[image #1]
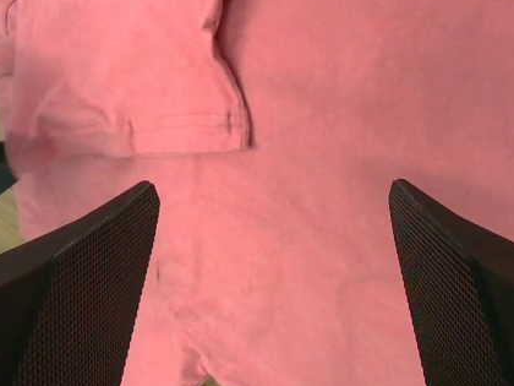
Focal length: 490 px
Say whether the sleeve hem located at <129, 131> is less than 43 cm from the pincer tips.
yes
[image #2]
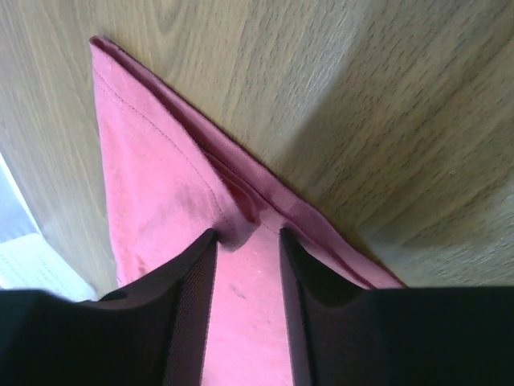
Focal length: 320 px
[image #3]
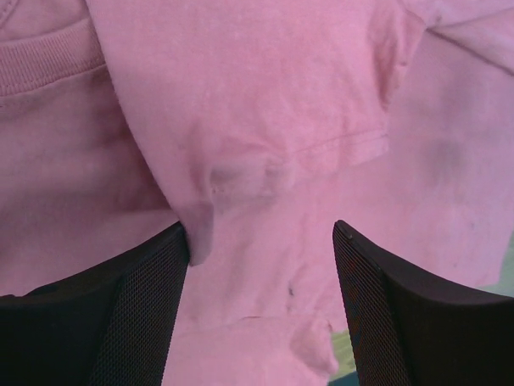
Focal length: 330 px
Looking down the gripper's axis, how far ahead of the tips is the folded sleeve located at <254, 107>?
7.0 cm
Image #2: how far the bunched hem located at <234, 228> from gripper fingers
0.8 cm
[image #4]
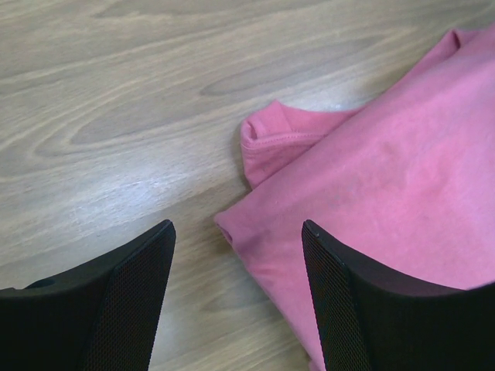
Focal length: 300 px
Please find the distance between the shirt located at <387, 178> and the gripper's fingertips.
12.3 cm
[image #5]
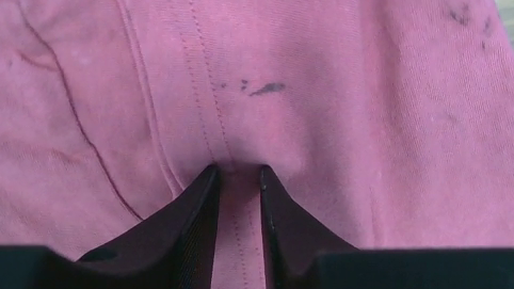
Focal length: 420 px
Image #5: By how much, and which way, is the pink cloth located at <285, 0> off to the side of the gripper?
right: 1.6 cm
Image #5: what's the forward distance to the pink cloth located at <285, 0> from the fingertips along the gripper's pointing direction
3.5 cm
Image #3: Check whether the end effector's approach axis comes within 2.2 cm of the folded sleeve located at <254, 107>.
yes
